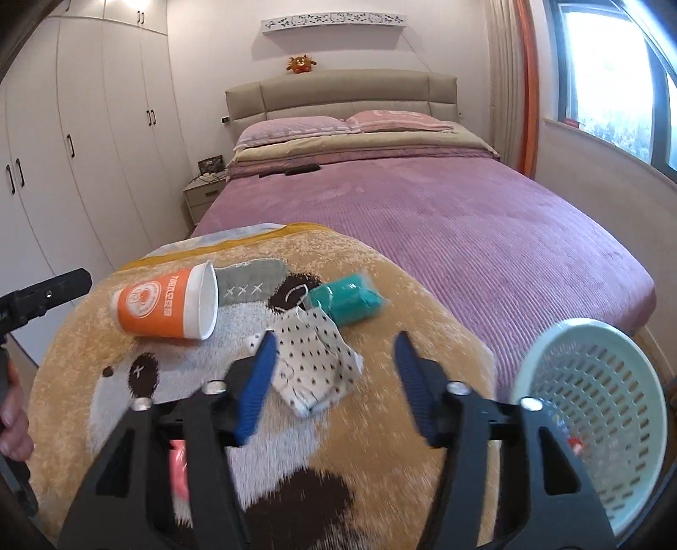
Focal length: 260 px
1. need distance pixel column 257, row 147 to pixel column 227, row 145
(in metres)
0.83
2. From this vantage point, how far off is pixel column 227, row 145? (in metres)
1.91
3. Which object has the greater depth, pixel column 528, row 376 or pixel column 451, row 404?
pixel column 528, row 376
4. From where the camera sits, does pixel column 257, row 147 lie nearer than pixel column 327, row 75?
yes
